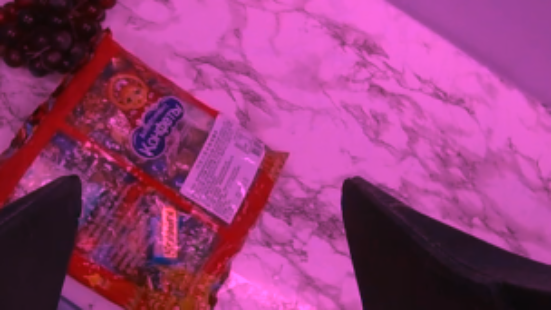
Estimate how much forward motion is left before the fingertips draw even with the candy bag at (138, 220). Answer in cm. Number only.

12.7

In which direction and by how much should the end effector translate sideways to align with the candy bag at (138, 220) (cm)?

left by 7.7

